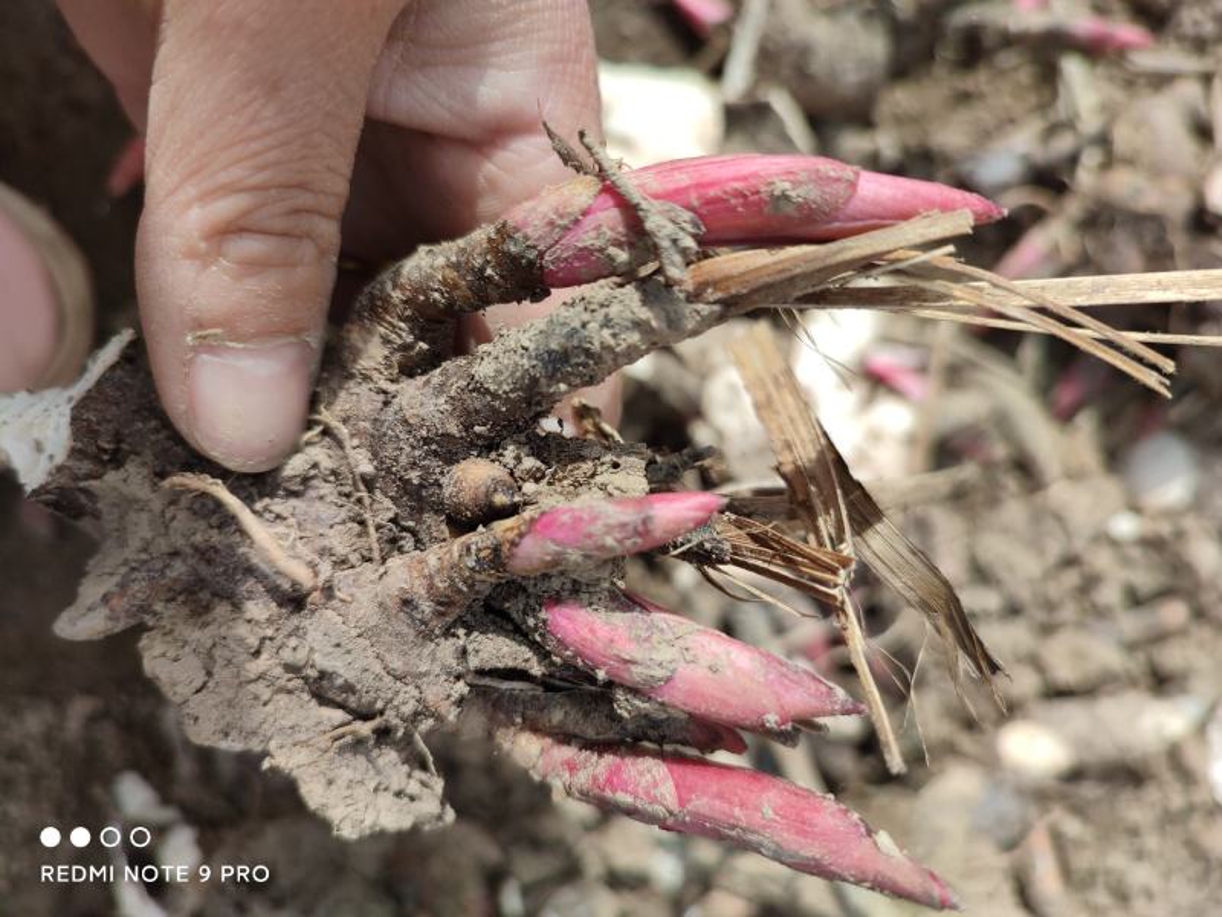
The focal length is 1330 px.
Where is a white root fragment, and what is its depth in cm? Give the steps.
Position in the image: (249, 528)
Opposite edges: (176, 474), (316, 587)
Span in the image = sqrt((316 - 176)**2 + (587 - 474)**2) = 180 px
Physical span ~ 2.0 cm
Distance from the camera = focal length * physical span / span in the image = 1330 * 2.0 / 180 = 14.8 cm
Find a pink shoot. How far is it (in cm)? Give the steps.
Position in the image: (727, 210)
Opposite edges: (512, 223), (1002, 210)
Span in the image = sqrt((1002 - 512)**2 + (223 - 210)**2) = 490 px
Physical span ~ 4.7 cm
Distance from the camera = focal length * physical span / span in the image = 1330 * 4.7 / 490 = 12.8 cm
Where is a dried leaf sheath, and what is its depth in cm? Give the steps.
Position in the image: (845, 523)
Opposite edges: (744, 340), (989, 679)
Span in the image = sqrt((989 - 744)**2 + (679 - 340)**2) = 418 px
Physical span ~ 4.6 cm
Distance from the camera = focal length * physical span / span in the image = 1330 * 4.6 / 418 = 14.6 cm
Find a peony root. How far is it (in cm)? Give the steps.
Position in the image: (495, 528)
Opposite edges: (159, 680), (999, 214)
Span in the image = sqrt((999 - 159)**2 + (680 - 214)**2) = 961 px
Physical span ~ 10.4 cm
Distance from the camera = focal length * physical span / span in the image = 1330 * 10.4 / 961 = 14.4 cm
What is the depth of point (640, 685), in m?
0.14
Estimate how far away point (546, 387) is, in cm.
13.7
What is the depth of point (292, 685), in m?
0.14
